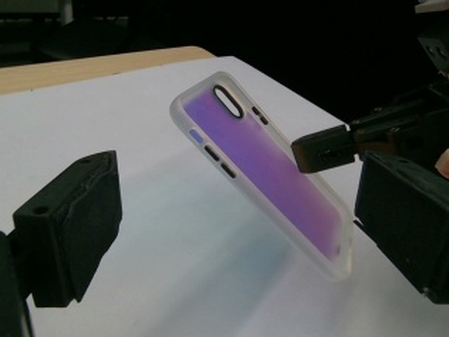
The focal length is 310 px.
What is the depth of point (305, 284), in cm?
26.7
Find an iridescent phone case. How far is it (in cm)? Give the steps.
Location: (219, 117)
Edge pixels: (191, 87), (349, 256)
Apparent size = √((349 - 191)² + (256 - 87)²) = 231 px
True size ≈ 14.9 cm
Distance = focal length · true size / apparent size = 310 · 14.9 / 231 = 20.0 cm
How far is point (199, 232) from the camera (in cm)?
27.8
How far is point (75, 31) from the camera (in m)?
0.991
